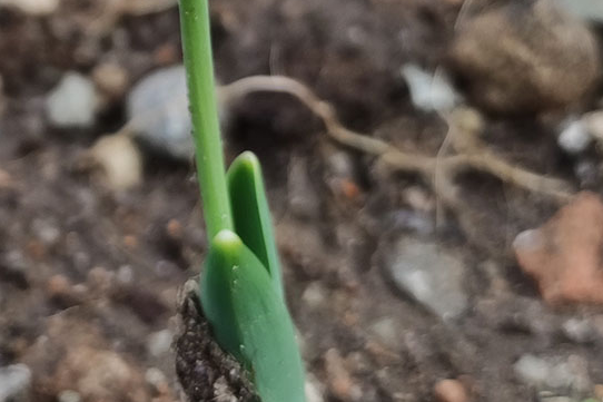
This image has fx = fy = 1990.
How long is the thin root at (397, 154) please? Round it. 4cm
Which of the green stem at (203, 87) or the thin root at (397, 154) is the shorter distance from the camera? the green stem
